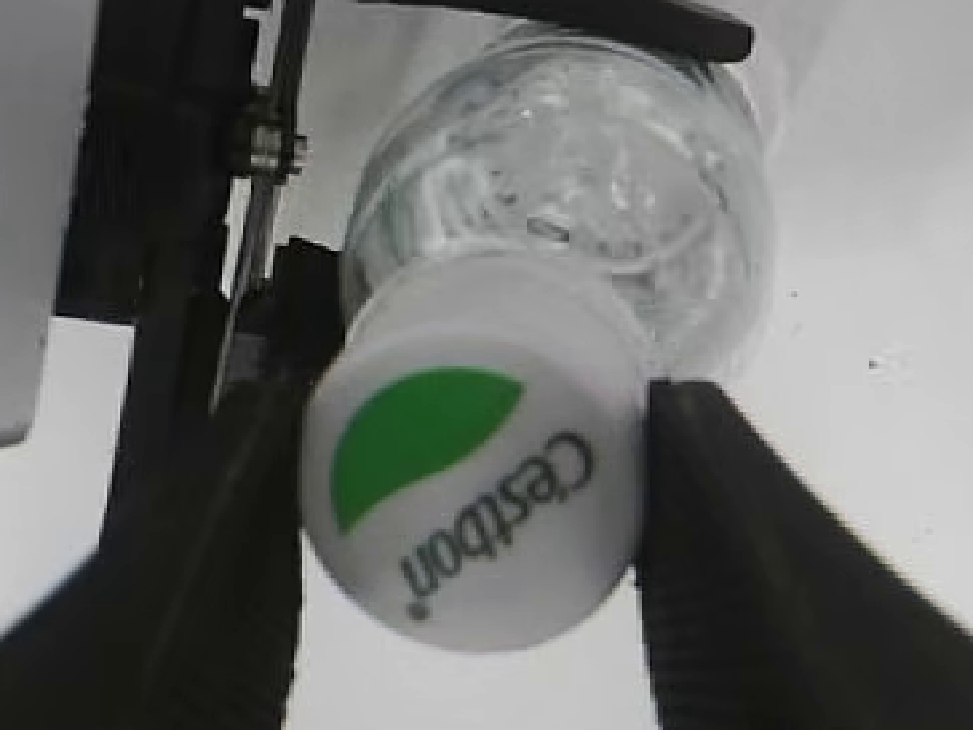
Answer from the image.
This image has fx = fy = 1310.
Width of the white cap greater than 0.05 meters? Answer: Nope
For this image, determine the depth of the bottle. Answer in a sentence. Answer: Along the camera's viewing axis, the bottle is 0.161 meters out.
